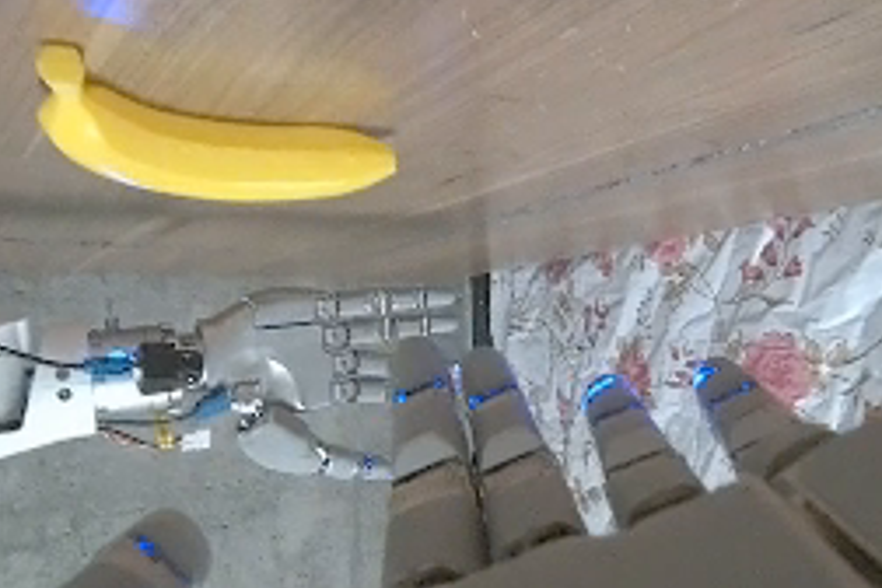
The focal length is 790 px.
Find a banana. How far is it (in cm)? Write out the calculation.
Location: (232, 162)
Edges: (46, 98), (354, 191)
Span in pixels = sqrt((354 - 46)^2 + (191 - 98)^2) = 322 px
Physical span ≈ 14.2 cm
Distance from the camera = focal length * physical span / span in pixels = 790 * 14.2 / 322 = 34.8 cm
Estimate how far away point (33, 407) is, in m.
0.504
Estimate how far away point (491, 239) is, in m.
0.838
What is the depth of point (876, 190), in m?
0.642
